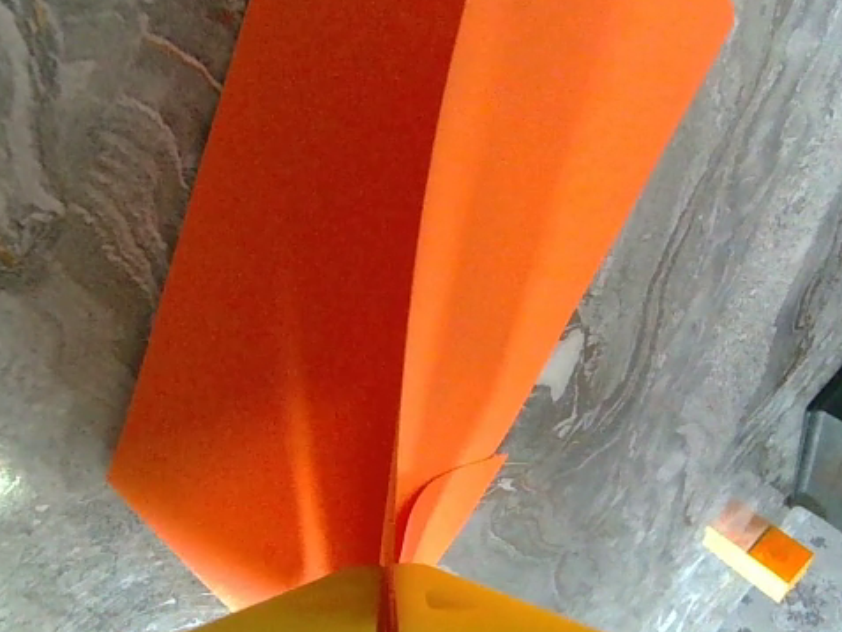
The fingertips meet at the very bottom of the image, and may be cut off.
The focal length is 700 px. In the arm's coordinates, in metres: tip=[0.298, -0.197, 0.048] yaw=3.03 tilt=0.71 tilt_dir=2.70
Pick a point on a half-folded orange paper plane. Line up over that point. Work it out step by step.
Half-folded orange paper plane: at (385, 235)
Spot straight below the gripper: (314, 523)
Error right in the picture ≈ 0.018 m
Error up in the picture ≈ 0.040 m
Picture right, in the arm's axes = (cos(yaw), sin(yaw)) = (cos(3.03), sin(3.03)) = (-0.994, 0.111)
Picture up, in the arm's axes = (-sin(yaw), cos(yaw)) = (-0.111, -0.994)
Move = error right × picture right + error up × picture up = 0.018 × (-0.994, 0.111) + 0.040 × (-0.111, -0.994) = (-0.022, -0.038) m
Target = tip + move = (0.298, -0.197) + (-0.022, -0.038) = (0.276, -0.235) m
Length of the move = √((-0.022)² + (-0.038)²) = 0.044 m
Already lined up (within 0.02 m)? 0.044 ≥ 0.02, so no
